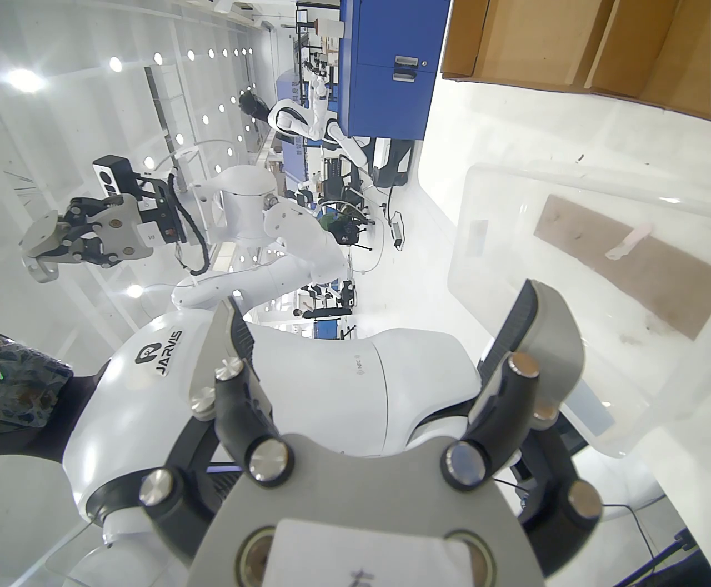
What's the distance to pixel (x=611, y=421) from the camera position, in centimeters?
28.0 cm
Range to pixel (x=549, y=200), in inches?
14.0 in
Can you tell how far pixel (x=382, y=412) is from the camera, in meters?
0.435 m
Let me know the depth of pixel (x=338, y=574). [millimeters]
42 mm
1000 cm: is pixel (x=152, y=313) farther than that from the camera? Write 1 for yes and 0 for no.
0
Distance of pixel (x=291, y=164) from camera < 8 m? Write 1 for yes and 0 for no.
1
